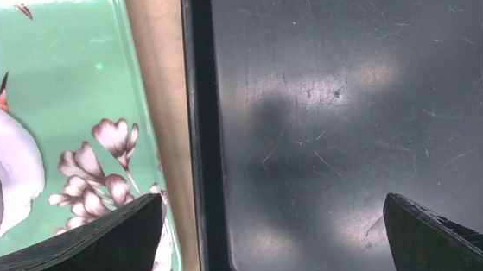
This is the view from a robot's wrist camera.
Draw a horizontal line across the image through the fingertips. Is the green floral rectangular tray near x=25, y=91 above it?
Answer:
Yes.
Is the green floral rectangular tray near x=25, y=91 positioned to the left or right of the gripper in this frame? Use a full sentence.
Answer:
To center on the green floral rectangular tray near x=25, y=91, the arm must translate left.
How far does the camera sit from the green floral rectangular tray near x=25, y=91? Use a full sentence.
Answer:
From the viewpoint of this photo, the green floral rectangular tray near x=25, y=91 is 238 mm away.
